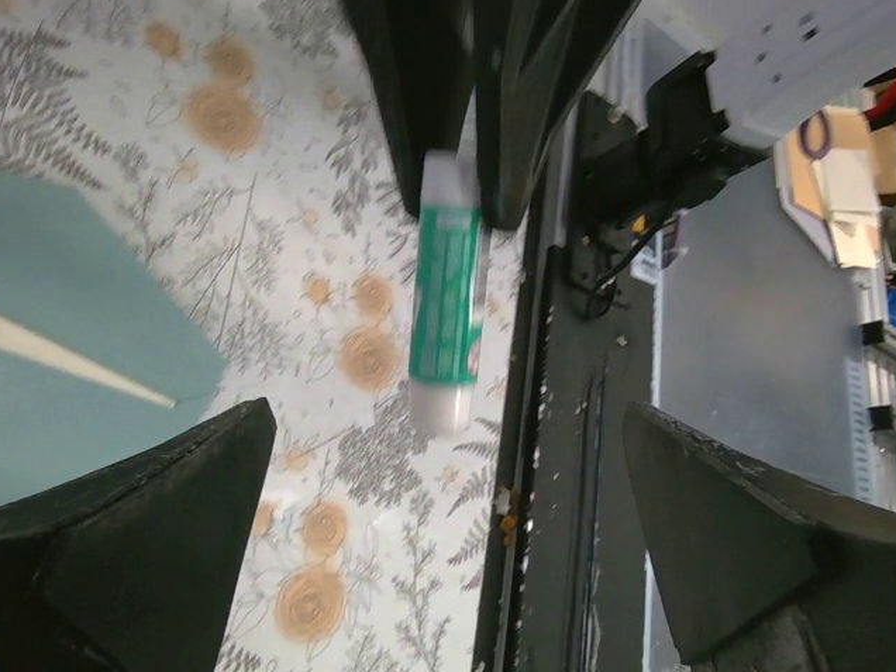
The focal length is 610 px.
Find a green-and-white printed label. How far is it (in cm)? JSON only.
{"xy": [450, 271], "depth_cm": 15.5}
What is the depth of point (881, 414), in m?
0.72
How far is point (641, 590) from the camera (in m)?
0.46
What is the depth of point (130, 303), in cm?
31.8
